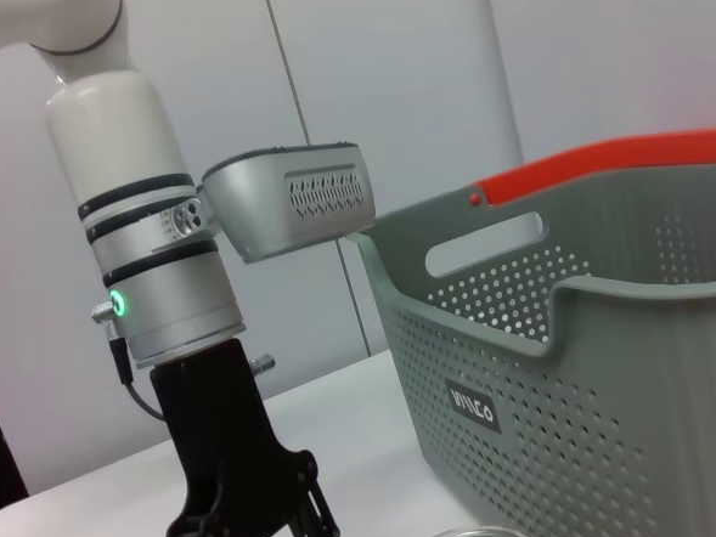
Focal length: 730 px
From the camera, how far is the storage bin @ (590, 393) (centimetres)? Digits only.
31.0

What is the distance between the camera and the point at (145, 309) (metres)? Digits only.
0.374

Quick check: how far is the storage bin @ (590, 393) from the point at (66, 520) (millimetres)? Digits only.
515

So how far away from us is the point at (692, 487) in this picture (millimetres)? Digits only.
277

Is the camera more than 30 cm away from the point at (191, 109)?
yes

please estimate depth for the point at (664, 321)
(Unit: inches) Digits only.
10.1

